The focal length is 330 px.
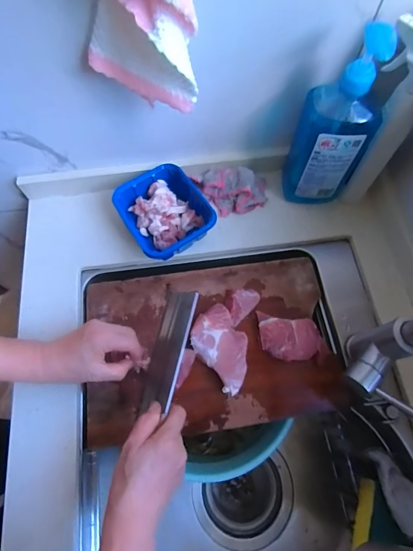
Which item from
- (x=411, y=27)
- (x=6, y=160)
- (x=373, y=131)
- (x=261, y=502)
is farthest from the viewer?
(x=261, y=502)

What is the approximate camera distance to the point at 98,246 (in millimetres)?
550

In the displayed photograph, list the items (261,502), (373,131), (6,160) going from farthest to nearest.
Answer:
(261,502), (6,160), (373,131)

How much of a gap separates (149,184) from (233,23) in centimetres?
24.7

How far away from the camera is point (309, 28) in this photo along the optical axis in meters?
0.39

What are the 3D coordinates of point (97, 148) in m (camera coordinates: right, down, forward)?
(-0.174, -0.204, 0.526)

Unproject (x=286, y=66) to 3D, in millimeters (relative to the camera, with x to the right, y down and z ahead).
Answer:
(106, -277, 437)

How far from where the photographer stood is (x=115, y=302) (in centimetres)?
52.7

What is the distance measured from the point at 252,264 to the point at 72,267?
0.29 m

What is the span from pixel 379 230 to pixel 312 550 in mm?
575

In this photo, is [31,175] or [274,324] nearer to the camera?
[274,324]

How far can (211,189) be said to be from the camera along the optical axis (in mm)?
556

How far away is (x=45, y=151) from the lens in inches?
19.88

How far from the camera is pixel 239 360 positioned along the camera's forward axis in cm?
46.9

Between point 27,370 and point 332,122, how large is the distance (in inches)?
19.34

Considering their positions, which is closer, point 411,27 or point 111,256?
point 411,27

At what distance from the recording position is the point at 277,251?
0.56 metres

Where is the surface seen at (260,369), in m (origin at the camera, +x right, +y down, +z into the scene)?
(0.081, 0.141, 0.492)

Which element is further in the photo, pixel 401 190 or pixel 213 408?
pixel 401 190

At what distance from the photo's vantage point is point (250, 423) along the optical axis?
0.46 metres

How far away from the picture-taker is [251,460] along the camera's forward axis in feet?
1.69

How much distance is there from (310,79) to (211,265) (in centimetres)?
30.3

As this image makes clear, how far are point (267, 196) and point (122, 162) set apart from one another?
0.828ft
